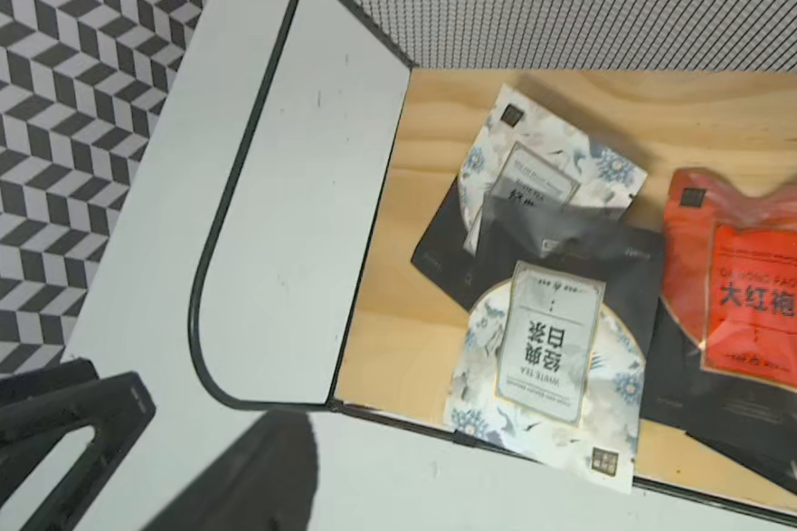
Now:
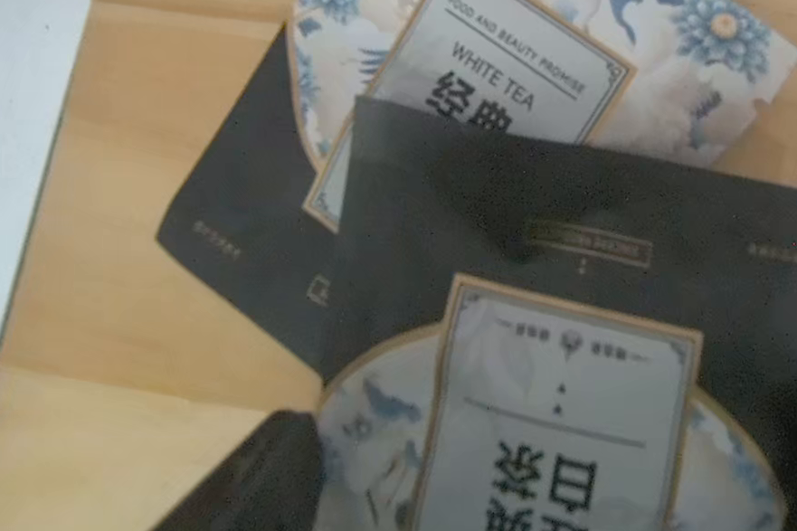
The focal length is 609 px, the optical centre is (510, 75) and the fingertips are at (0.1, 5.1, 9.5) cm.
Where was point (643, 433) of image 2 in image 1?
[582, 319]
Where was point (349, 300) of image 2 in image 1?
[478, 280]
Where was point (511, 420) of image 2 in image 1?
[534, 313]
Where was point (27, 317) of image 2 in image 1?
[364, 291]
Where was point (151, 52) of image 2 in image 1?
[410, 187]
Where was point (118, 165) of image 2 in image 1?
[397, 232]
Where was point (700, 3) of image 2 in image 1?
[608, 157]
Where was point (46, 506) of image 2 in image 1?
[372, 362]
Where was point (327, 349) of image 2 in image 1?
[470, 300]
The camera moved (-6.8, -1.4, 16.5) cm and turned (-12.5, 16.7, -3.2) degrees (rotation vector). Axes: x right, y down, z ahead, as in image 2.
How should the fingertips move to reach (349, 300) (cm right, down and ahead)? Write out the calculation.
Same point in image 1: (478, 280)
Lens distortion: small, but non-square pixels can throw off triangulation
Depth ≈ 9.8 cm
Right of the camera ≈ -2.6 cm
Down from the camera ≈ 3.4 cm
Offset = (right, down, depth) - fingertips = (-2.6, 3.4, 9.8) - (0.1, 5.1, 9.5) = (-2.7, -1.7, 0.3) cm
Between the fingers? maybe
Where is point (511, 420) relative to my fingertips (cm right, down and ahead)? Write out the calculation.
Same point in image 1: (534, 313)
Lens distortion: small, but non-square pixels can throw off triangulation
Depth ≈ 8.7 cm
Right of the camera ≈ 0.0 cm
Down from the camera ≈ 4.6 cm
Offset = (right, down, depth) - fingertips = (0.0, 4.6, 8.7) - (0.1, 5.1, 9.5) = (-0.1, -0.5, -0.8) cm
Between the fingers? yes
